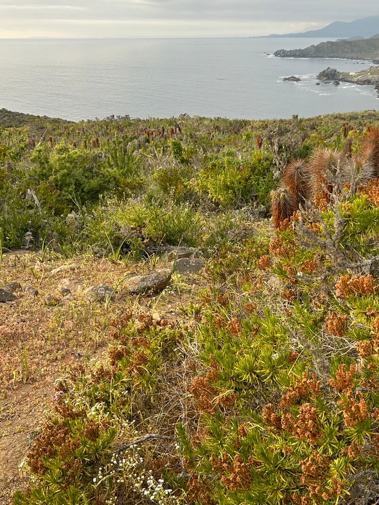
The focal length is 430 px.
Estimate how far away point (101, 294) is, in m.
5.227
